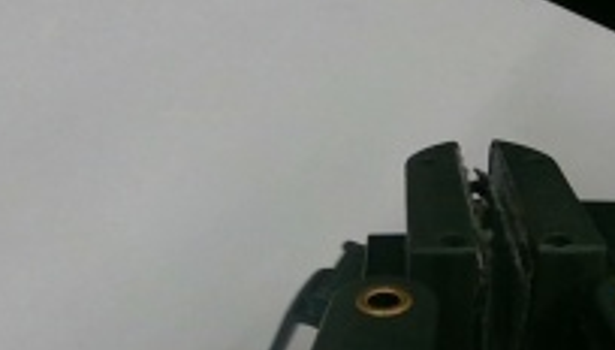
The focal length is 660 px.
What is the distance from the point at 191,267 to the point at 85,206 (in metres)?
0.053

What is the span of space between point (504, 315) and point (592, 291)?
0.56 inches

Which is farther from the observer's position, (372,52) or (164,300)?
(372,52)

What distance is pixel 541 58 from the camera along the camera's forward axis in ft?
1.389

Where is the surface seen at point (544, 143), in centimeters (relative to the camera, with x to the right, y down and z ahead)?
(13.6, -1.9, 36.3)

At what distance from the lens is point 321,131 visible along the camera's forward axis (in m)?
0.348

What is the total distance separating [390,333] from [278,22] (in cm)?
36.2

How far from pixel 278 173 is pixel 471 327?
0.810ft

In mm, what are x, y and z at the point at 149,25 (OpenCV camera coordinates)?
(-86, -83, 393)

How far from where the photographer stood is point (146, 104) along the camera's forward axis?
13.62 inches

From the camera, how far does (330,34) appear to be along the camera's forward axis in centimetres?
41.0

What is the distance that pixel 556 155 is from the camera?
0.357 m

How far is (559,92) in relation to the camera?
0.399 m

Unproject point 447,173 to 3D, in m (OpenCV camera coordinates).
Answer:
(0.022, 0.000, 0.101)

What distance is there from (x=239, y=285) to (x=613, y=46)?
328 mm

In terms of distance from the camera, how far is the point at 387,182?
32.8 centimetres

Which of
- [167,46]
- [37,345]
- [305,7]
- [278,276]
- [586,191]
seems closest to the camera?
[37,345]

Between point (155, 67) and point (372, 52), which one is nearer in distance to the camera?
point (155, 67)

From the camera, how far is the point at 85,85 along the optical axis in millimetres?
350

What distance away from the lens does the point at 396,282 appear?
0.254 feet

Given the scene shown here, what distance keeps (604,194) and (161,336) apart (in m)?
0.238

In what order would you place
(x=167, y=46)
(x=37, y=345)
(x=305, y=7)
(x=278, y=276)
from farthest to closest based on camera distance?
(x=305, y=7) > (x=167, y=46) > (x=278, y=276) > (x=37, y=345)

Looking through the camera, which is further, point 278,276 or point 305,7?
point 305,7
